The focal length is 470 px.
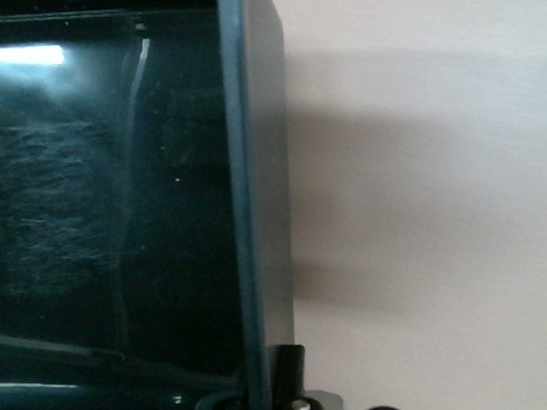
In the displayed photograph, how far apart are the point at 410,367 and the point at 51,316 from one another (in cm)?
18.4

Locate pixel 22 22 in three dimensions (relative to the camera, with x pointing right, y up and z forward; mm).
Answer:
(-108, 79, 208)

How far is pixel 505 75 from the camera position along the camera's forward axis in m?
0.20

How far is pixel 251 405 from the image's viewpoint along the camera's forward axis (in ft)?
0.34

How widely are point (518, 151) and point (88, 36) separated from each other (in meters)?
0.20

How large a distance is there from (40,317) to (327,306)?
0.14m

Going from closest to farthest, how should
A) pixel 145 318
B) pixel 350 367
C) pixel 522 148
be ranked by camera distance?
pixel 522 148, pixel 145 318, pixel 350 367

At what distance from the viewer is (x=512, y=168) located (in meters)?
0.21

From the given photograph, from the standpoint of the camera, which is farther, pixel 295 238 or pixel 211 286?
pixel 295 238

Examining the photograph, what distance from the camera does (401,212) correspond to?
0.23m

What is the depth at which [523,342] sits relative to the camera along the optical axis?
0.22 meters

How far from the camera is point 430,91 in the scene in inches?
8.39

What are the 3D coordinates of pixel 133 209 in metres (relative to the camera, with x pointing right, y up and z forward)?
(-0.063, -0.002, 0.219)

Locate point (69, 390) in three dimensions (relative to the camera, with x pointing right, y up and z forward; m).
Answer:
(-0.101, -0.092, 0.240)

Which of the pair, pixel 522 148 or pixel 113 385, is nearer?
pixel 522 148

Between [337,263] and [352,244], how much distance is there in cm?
1.3

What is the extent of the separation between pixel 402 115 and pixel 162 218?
122 millimetres

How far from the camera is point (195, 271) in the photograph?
22.0 cm

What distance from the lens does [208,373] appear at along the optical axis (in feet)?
0.75

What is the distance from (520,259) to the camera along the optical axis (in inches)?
8.53

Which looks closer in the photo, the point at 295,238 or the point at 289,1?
the point at 289,1

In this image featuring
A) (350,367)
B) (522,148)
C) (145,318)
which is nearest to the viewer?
(522,148)

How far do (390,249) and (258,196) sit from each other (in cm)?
15.1
